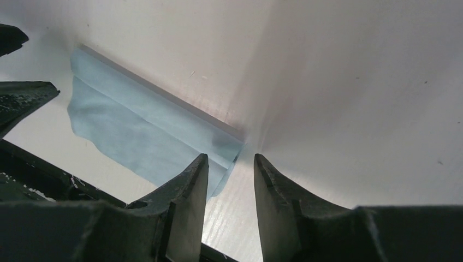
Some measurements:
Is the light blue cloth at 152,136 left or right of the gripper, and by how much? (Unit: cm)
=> left: 5.9cm
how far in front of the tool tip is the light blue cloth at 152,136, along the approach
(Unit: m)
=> roughly 0.027m
